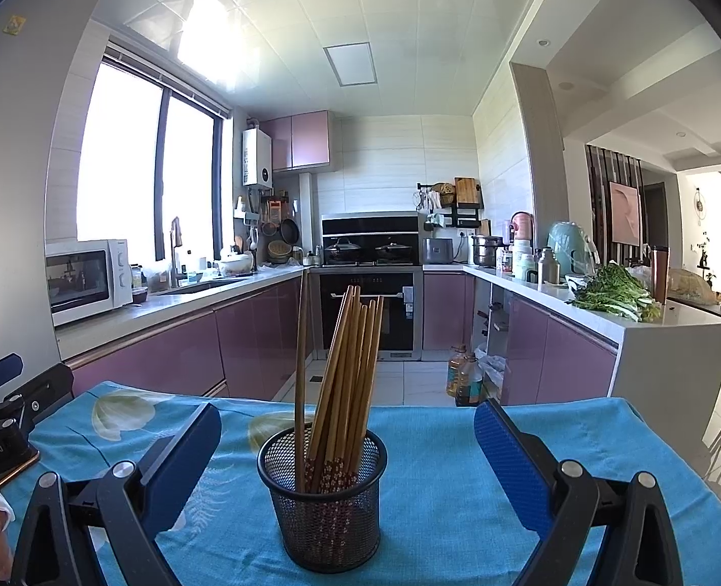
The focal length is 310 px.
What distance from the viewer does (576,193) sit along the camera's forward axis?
2676mm

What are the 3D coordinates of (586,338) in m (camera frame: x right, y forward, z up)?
(0.587, 0.647, -0.104)

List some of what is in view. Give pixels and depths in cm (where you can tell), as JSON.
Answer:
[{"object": "black mesh cup", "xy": [322, 505]}, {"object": "bench", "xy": [445, 475], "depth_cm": 27.4}]

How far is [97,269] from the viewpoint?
0.746 meters

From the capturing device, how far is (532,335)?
1054mm

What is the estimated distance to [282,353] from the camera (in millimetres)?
1967

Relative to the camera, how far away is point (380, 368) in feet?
7.959

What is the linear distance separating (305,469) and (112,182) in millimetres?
1792

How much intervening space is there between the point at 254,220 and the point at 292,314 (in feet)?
3.158

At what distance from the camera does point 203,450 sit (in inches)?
3.18

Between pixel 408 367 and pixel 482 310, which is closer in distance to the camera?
pixel 482 310

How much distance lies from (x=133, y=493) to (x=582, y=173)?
3.862m

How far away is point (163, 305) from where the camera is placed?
0.933 m

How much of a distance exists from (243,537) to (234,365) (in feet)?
4.019

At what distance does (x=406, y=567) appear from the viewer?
0.166 m

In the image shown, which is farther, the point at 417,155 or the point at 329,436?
the point at 417,155

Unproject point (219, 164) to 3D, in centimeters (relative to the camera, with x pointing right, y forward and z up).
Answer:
(-115.9, 226.6, 110.4)

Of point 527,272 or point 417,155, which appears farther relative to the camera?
point 417,155
